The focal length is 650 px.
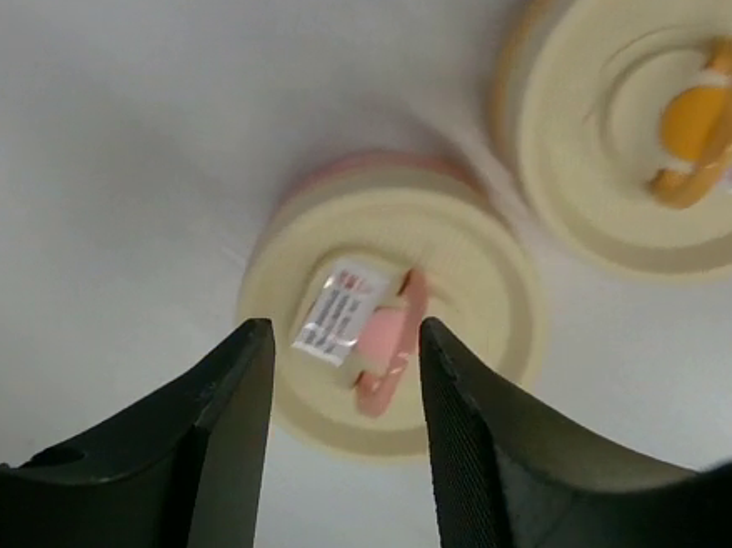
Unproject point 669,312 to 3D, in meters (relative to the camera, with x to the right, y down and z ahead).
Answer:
(0.141, 0.018, 0.309)

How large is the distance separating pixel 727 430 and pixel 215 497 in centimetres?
32.5

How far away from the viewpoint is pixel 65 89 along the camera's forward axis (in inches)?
10.56

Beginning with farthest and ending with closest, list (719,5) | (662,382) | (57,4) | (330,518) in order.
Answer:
(330,518), (662,382), (57,4), (719,5)

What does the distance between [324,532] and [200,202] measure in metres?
0.198

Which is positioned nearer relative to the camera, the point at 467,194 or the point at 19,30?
the point at 467,194

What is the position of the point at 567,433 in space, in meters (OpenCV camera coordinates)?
(0.025, 0.020, 0.083)

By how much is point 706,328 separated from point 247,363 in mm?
270

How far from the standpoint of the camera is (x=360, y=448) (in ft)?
0.854

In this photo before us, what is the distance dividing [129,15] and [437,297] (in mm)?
168

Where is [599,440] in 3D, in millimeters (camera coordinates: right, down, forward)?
(28, 20, 81)

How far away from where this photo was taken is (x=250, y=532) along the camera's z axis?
11.3 centimetres

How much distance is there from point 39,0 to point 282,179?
0.403ft

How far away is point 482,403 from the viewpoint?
0.306 ft

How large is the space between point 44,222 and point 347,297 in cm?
15.7

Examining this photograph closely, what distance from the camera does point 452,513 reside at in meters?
0.098

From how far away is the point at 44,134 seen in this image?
276mm

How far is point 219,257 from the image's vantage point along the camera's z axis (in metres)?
0.299

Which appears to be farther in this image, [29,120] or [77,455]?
[29,120]

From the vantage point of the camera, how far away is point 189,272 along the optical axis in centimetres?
30.2

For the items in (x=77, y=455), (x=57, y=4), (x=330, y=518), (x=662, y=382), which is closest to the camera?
(x=77, y=455)

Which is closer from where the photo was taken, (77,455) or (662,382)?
(77,455)

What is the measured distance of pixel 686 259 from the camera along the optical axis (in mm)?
232
